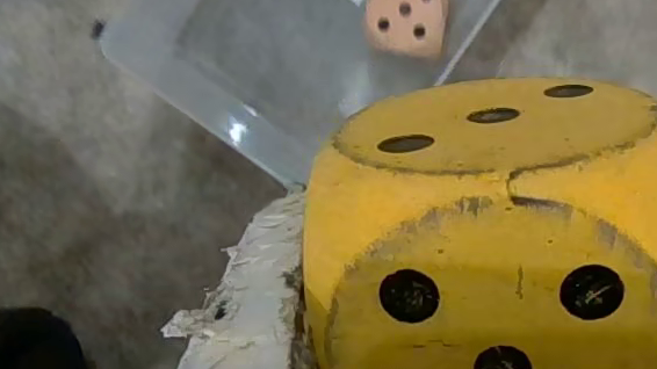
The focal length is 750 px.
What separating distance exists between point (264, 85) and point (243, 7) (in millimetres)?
52

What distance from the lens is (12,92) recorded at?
0.566 m

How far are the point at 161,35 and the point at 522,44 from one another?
0.795 feet

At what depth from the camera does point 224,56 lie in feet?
1.744

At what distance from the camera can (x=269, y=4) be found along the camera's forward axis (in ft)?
1.711

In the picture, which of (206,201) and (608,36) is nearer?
(608,36)

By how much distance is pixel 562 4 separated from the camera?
48.4 cm

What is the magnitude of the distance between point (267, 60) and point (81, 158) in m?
0.153

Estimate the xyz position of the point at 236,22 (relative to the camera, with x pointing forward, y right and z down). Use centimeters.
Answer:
(52.8, -6.0, -10.7)

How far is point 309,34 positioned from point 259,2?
39 millimetres

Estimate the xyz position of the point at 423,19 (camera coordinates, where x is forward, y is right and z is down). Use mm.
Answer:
(452, 57, -97)

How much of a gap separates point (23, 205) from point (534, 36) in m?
0.381

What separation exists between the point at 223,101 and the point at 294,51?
6.0cm

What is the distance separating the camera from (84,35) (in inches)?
21.68

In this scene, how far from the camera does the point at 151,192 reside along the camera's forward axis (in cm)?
55.6

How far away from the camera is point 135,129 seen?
552 mm

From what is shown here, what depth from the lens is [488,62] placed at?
1.629ft

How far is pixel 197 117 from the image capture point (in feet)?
1.745

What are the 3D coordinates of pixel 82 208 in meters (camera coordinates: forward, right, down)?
(0.568, -0.175, 0.019)
